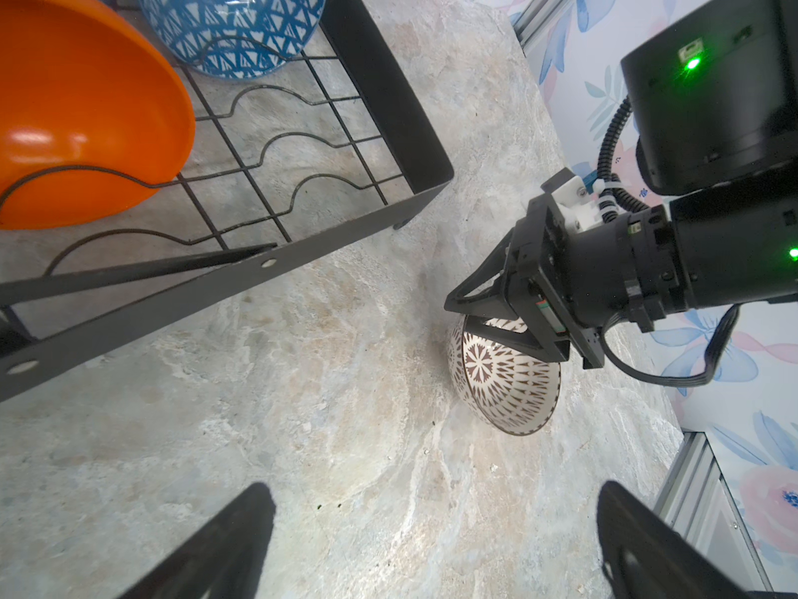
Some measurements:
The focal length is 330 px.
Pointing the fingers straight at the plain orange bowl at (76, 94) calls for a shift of 163 mm left and 101 mm up.
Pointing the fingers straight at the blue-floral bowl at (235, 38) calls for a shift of 141 mm left and 142 mm up.
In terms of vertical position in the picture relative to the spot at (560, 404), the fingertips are further down.
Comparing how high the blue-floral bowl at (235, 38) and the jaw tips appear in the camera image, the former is higher.
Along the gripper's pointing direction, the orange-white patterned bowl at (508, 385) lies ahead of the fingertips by 179 mm.
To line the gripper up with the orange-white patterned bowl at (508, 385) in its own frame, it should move 69 mm right and 106 mm down.
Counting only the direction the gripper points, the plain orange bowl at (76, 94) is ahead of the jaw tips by 120 mm.
